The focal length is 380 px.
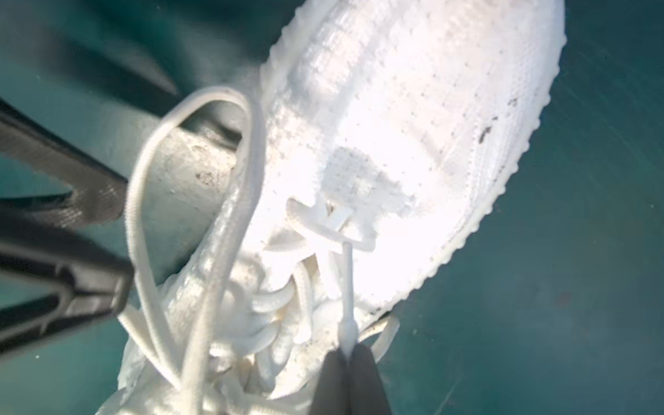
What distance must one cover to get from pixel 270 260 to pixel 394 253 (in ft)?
0.13

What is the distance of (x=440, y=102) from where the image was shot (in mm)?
106

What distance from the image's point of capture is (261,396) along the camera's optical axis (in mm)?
125

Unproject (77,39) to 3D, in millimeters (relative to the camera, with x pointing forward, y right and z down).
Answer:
(137, -95, -60)

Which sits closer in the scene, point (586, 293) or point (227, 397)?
point (227, 397)

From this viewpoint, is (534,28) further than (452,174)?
No

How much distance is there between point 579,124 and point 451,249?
0.06 m

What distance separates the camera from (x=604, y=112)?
128 mm

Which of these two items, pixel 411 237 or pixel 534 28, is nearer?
pixel 534 28

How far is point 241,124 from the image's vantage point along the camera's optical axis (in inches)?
5.73

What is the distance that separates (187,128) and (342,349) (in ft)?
0.34

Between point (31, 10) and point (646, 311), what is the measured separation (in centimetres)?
27.7

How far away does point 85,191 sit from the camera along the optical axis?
0.12 m

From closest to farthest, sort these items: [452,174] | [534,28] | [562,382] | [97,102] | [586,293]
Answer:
1. [534,28]
2. [452,174]
3. [97,102]
4. [586,293]
5. [562,382]

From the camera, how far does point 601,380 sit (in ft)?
0.65

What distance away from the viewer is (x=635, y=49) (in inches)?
4.58

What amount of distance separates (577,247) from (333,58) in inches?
5.13

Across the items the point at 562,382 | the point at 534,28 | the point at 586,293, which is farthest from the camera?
the point at 562,382

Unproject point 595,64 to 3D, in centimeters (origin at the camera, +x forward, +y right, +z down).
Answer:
(12.1, 8.9, -4.5)

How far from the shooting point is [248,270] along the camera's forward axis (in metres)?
0.12

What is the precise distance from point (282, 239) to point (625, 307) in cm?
15.9

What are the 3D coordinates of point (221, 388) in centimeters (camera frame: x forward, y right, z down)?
(12.2, -3.3, 4.9)

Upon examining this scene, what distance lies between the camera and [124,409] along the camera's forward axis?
0.13 metres
